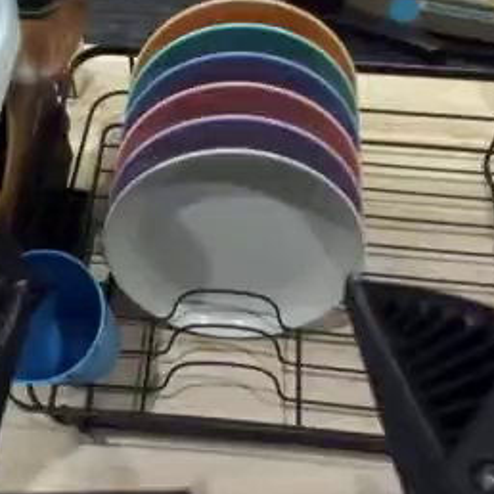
- the white plate @ x=240, y=232 width (real): 17 cm
- more distant: the cup @ x=60, y=318 or the rack @ x=458, y=242: the rack
- dist the cup @ x=60, y=318 to the white plate @ x=240, y=232: 13 cm
- sensor-to-white plate @ x=240, y=232 distance: 48 cm
